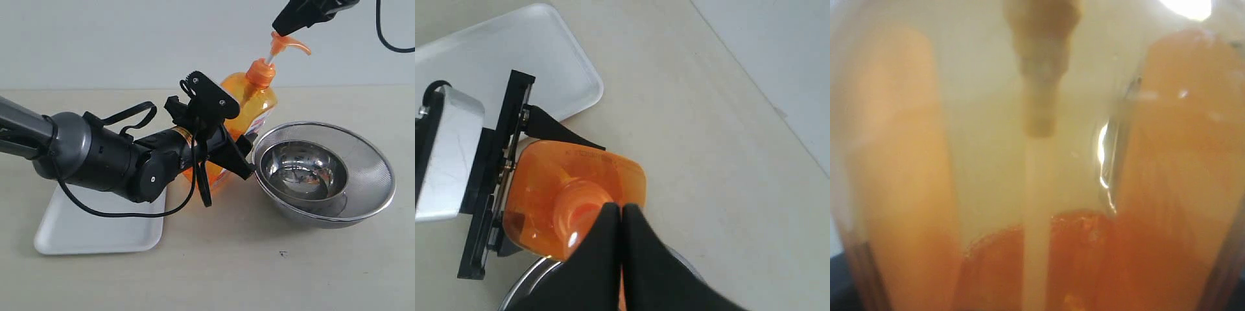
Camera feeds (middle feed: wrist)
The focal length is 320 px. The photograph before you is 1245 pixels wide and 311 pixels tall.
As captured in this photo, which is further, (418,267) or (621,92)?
(621,92)

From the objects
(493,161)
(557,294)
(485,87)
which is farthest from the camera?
(485,87)

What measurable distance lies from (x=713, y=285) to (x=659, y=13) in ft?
1.25

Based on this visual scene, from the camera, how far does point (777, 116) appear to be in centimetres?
43.5

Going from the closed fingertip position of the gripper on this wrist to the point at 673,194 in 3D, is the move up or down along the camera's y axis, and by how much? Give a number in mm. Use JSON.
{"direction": "down", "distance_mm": 31}

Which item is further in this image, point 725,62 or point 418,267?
point 725,62

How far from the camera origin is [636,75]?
44.7 cm

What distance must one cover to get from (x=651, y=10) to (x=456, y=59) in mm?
288

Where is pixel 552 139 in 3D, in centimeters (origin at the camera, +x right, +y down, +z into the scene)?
(-5.6, -0.3, 25.5)

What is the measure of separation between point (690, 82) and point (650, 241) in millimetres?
386

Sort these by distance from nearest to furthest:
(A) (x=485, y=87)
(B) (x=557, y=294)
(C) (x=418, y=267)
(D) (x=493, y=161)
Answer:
(B) (x=557, y=294)
(D) (x=493, y=161)
(C) (x=418, y=267)
(A) (x=485, y=87)

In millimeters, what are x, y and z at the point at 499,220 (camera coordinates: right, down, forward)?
(-100, 63, 261)

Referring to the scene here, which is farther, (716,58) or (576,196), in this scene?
(716,58)

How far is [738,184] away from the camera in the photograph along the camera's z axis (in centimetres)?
39.8

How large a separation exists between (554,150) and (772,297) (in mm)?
301

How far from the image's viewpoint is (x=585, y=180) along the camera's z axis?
8.00 inches

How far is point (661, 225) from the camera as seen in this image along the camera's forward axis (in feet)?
1.24

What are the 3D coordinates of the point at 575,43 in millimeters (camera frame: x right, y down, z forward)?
(-67, -142, 459)

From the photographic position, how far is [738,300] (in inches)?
13.86

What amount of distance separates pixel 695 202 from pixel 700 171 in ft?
0.13

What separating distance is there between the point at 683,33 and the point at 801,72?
17.5cm

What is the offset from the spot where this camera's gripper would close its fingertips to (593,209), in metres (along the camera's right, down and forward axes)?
(-0.016, 0.007, 0.067)

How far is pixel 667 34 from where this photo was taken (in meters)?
0.47

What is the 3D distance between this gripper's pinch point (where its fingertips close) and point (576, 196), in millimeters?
78

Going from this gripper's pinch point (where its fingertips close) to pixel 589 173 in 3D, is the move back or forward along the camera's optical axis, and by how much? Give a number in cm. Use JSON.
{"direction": "forward", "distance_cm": 8.6}

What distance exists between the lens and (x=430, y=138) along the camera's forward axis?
0.18 metres

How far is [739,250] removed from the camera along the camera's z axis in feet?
1.21
